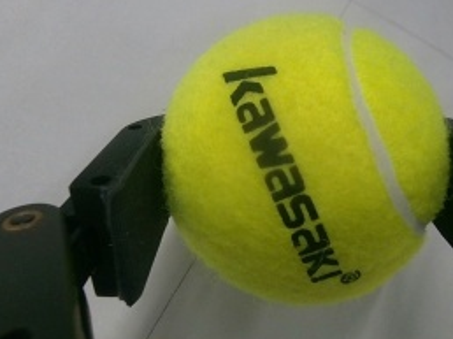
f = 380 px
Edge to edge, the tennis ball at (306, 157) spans 6.5 centimeters.
